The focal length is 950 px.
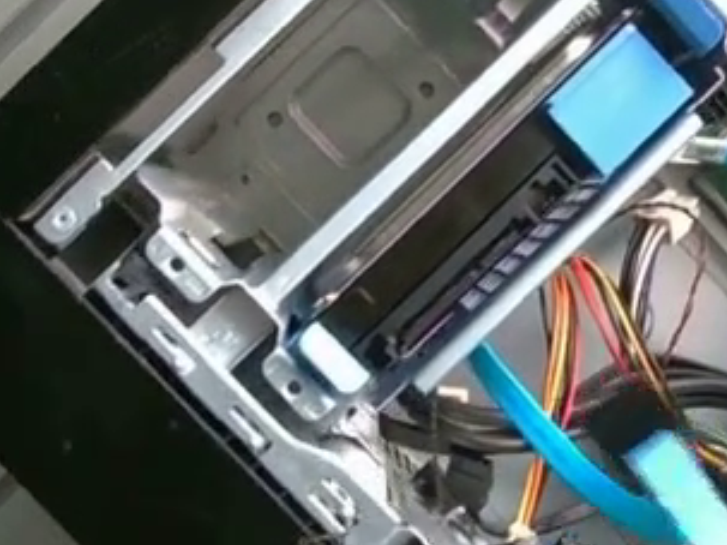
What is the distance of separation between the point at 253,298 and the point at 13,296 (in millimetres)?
49

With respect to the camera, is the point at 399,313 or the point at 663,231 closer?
the point at 399,313

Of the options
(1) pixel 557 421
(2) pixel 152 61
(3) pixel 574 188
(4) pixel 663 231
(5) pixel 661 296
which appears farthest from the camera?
(5) pixel 661 296

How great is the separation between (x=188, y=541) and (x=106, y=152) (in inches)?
3.11

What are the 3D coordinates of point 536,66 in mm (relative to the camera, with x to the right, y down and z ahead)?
(38, -46, 209)

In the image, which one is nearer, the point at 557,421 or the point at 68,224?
the point at 68,224

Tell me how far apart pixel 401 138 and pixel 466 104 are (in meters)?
0.152

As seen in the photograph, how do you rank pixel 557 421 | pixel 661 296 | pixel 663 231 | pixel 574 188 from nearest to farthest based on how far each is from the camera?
1. pixel 574 188
2. pixel 557 421
3. pixel 663 231
4. pixel 661 296

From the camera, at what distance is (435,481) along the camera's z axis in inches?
12.04

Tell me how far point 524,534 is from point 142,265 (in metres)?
0.148

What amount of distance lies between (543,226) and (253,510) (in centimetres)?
8.6

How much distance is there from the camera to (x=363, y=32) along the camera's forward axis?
0.355 metres

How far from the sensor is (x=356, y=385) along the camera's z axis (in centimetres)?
19.9

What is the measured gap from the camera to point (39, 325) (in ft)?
0.613

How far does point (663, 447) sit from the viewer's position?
5.92 inches

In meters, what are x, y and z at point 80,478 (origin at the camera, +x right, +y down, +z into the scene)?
(-0.056, 0.041, 0.189)

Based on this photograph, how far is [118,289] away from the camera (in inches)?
7.66

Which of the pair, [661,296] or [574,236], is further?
[661,296]

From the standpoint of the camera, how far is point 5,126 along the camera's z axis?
0.184 metres

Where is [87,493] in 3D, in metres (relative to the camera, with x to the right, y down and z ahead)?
(-0.055, 0.043, 0.189)

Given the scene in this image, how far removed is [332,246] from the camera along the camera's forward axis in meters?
0.207

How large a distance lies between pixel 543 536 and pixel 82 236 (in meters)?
0.228

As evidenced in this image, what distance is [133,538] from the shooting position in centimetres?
19.0
